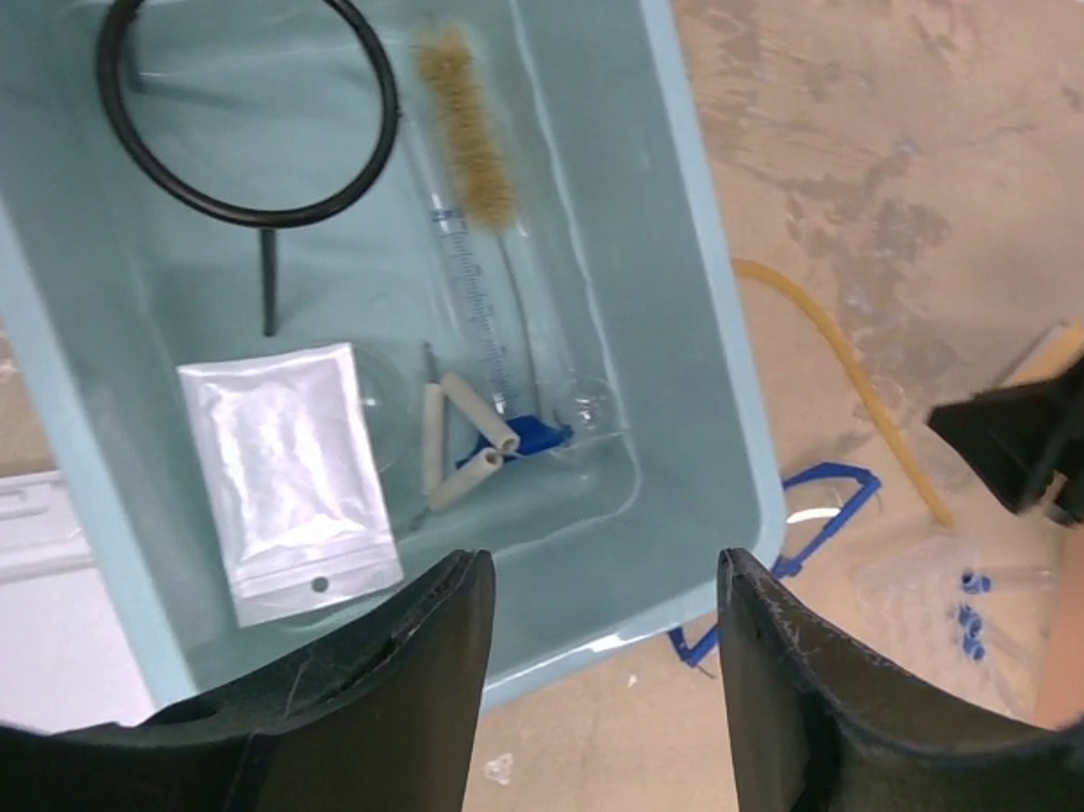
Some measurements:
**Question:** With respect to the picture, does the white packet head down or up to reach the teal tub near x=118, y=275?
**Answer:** up

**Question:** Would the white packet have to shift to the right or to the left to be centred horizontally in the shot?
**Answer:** right

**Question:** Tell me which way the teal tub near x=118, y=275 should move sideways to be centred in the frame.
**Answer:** right

